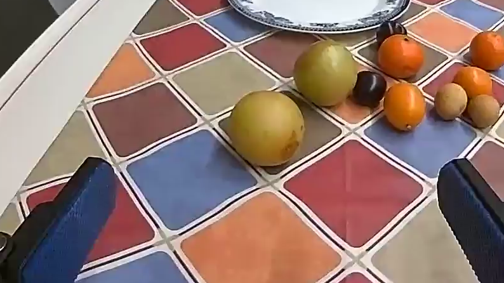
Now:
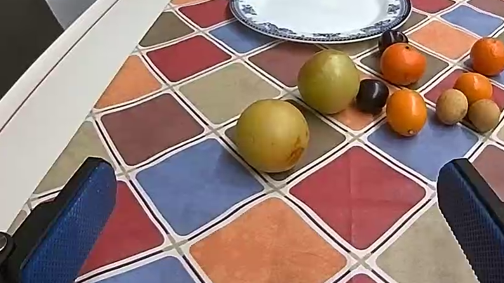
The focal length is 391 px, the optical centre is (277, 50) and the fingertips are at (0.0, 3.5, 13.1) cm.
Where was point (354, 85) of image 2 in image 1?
[351, 77]
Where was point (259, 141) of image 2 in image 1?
[254, 134]
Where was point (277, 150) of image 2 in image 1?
[272, 143]
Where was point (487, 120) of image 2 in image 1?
[486, 116]
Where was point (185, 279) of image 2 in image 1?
[175, 276]
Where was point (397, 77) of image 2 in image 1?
[395, 69]
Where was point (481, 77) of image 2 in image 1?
[480, 71]
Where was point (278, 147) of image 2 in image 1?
[273, 140]
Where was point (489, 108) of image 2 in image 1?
[488, 104]
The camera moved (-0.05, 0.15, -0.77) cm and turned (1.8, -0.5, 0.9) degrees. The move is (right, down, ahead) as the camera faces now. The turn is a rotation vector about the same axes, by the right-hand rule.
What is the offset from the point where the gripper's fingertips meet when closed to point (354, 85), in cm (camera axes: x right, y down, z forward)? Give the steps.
Match in image 1: (351, 77)
Lens distortion: small
Corrected for the turn = (351, 77) rotated by (-1.8, 0.5, -0.9) degrees = (355, 88)
Disparity in y = 88 − 85 = 3 px, too small to triangulate
Estimated depth ≈ 29.3 cm
Right of the camera = (x − centre x) × depth ÷ focal length = (354 − 277) × 29.3 ÷ 391 = 5.8 cm
Down from the camera = (y − centre y) × depth ÷ focal length = (85 − 50) × 29.3 ÷ 391 = 2.6 cm
Offset = (right, down, depth) − fingertips = (5.8, 2.6, 29.3) − (0.0, 3.5, 13.1) = (5.8, -0.9, 16.2) cm
Is that point where the fingertips would close? no
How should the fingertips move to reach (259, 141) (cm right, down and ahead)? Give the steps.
Match in image 1: (254, 134)
Lens distortion: small
Corrected for the turn = (254, 134) rotated by (-1.8, 0.5, -0.9) degrees = (259, 147)
Disparity in y = 147 − 141 = 6 px, too small to triangulate
Estimated depth ≈ 23.8 cm
Right of the camera = (x − centre x) × depth ÷ focal length = (259 − 277) × 23.8 ÷ 391 = -1.1 cm
Down from the camera = (y − centre y) × depth ÷ focal length = (141 − 50) × 23.8 ÷ 391 = 5.5 cm
Offset = (right, down, depth) − fingertips = (-1.1, 5.5, 23.8) − (0.0, 3.5, 13.1) = (-1.1, 2.0, 10.7) cm
Is that point where the fingertips would close? no
